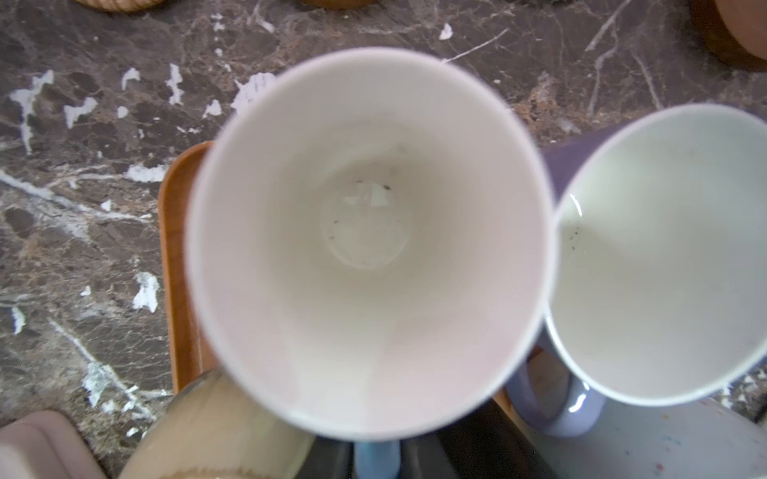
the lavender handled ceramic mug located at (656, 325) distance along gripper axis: 1.7cm
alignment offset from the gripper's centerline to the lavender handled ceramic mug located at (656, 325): 11.2cm to the right and 1.2cm up
